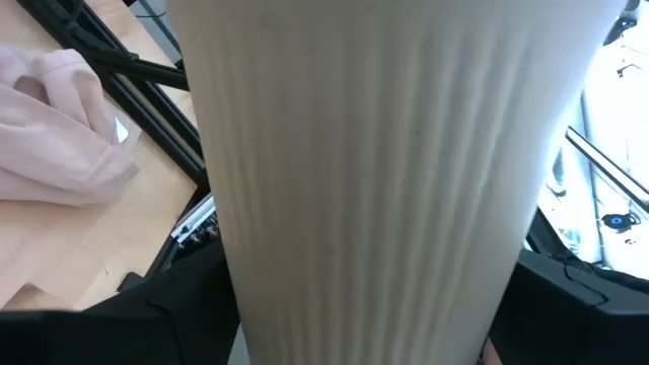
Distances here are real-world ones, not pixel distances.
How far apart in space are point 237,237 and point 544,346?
0.226ft

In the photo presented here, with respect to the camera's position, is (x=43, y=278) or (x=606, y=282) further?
(x=43, y=278)

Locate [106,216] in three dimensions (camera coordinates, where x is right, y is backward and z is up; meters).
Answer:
(-0.259, -0.382, -0.037)

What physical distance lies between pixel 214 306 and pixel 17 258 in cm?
33.5

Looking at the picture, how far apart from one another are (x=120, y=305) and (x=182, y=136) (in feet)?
1.704

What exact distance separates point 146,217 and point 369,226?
448 millimetres

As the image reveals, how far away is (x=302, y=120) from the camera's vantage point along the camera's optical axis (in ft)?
0.162

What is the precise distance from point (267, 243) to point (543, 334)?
0.062 meters

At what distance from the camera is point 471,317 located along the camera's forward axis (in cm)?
7.0

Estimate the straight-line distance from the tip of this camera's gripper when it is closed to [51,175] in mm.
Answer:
324

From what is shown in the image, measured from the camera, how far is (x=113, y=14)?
0.498 meters

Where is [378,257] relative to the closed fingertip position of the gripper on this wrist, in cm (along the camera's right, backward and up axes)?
(-0.1, 5.1, 0.6)

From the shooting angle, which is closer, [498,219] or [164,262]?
[498,219]

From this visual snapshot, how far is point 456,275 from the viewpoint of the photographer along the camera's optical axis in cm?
6.2

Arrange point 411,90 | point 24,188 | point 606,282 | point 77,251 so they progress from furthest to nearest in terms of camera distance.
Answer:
point 77,251
point 24,188
point 606,282
point 411,90

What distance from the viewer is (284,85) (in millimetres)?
48

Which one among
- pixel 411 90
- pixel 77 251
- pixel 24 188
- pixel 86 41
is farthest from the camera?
pixel 86 41

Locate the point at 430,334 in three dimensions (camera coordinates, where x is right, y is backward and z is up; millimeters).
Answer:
(22, -68, -31)

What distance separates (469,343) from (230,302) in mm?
59

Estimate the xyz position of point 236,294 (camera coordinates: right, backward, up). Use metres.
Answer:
(-0.022, -0.081, -0.027)

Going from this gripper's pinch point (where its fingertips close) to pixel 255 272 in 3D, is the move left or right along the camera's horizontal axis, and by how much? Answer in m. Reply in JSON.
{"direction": "left", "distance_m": 0.025}

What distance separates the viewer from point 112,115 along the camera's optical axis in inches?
15.51

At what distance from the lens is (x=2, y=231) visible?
29.1 centimetres

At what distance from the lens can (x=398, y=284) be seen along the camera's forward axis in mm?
61

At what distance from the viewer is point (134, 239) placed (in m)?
0.402

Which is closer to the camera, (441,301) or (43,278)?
(441,301)

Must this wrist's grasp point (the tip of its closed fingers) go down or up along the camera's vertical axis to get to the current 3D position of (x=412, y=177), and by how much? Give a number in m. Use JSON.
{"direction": "up", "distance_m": 0.020}
